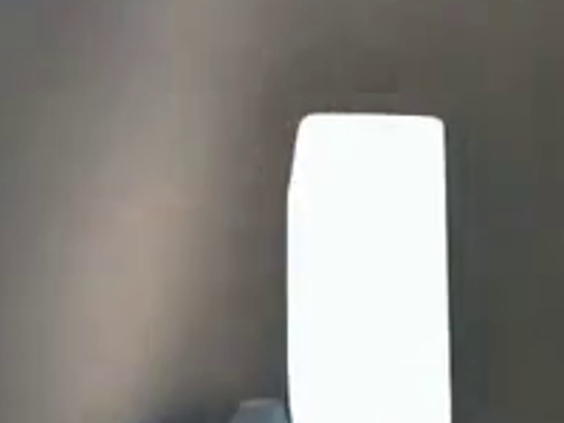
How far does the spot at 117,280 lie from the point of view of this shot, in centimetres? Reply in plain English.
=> The range from the camera to the spot at 117,280 is 16 centimetres.
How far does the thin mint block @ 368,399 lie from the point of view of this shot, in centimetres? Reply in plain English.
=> The range from the camera to the thin mint block @ 368,399 is 8 centimetres.
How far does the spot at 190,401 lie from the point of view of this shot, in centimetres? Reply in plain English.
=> The range from the camera to the spot at 190,401 is 16 centimetres.
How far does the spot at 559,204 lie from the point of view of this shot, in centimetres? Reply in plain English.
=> The range from the camera to the spot at 559,204 is 20 centimetres.
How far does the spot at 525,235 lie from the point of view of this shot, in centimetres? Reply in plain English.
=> The range from the camera to the spot at 525,235 is 19 centimetres.
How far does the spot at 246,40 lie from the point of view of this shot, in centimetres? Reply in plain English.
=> The range from the camera to the spot at 246,40 is 19 centimetres.
